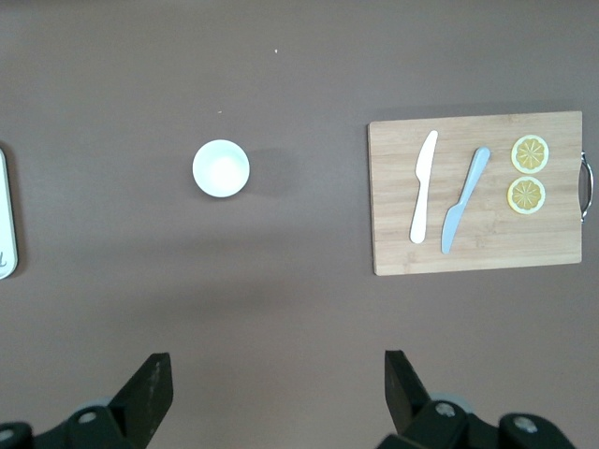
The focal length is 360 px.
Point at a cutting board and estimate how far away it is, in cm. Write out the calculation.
Pixel: (505, 238)
Endpoints: (371, 199), (577, 186)
Size in the image = √((577 - 371)² + (199 - 186)²) = 206 px
True size ≈ 32.1 cm
Distance from the camera = focal length · true size / size in the image = 360 · 32.1 / 206 = 56.1 cm
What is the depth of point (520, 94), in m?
0.558
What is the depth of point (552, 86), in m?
0.557
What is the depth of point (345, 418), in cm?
59.3
